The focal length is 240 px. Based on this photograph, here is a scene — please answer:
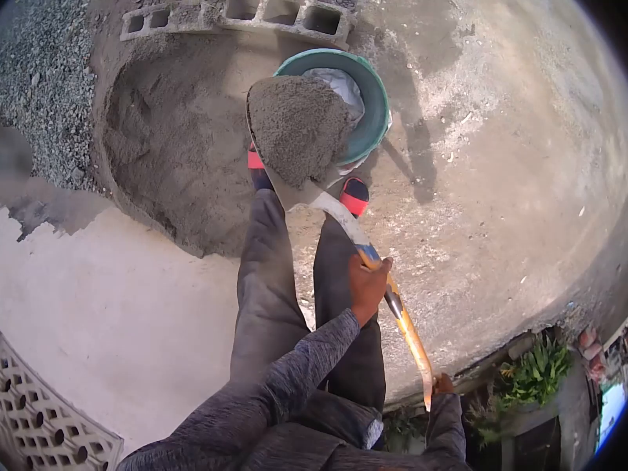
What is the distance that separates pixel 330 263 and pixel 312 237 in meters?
0.412

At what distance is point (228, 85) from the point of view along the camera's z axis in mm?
727

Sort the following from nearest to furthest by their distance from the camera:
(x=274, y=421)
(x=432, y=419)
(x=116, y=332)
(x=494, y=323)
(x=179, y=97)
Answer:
(x=274, y=421), (x=432, y=419), (x=116, y=332), (x=179, y=97), (x=494, y=323)

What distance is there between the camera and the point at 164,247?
1028mm

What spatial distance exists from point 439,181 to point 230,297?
103.5 centimetres

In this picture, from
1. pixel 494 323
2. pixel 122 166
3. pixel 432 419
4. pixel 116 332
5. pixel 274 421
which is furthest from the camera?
pixel 494 323

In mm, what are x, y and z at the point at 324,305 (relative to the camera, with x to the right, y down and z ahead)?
(34, 216, 731)

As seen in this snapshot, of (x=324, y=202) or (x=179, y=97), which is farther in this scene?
(x=179, y=97)

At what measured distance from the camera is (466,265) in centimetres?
120.2

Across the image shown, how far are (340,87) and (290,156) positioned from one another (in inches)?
16.72

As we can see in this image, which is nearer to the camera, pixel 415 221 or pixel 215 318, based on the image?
pixel 215 318

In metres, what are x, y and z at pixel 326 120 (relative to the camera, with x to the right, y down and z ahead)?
(0.027, -0.220, 0.429)

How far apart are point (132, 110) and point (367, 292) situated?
3.457 feet

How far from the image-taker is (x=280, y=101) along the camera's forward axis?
356mm

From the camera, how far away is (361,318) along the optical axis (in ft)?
1.365

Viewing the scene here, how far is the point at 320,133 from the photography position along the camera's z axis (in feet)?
1.445

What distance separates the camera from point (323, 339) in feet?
1.241

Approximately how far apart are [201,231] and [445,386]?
4.069 feet

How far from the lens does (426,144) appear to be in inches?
31.82

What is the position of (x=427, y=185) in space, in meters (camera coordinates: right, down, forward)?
(0.482, -0.209, 0.928)

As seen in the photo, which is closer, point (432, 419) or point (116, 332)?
point (432, 419)

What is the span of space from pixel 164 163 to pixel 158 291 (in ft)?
1.921

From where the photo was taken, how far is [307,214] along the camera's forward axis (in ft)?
3.592
